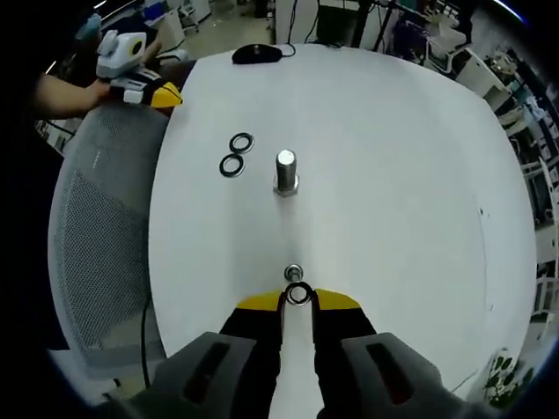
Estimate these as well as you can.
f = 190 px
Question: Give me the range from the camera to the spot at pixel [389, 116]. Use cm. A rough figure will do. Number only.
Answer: 26

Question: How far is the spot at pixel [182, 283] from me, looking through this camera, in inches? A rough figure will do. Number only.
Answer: 8

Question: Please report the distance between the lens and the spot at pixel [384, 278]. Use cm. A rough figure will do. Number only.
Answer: 19

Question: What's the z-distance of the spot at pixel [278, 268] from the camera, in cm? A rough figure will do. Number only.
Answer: 20

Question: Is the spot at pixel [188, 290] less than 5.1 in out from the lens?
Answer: No.

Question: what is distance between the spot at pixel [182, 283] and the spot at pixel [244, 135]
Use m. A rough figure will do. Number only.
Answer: 0.22

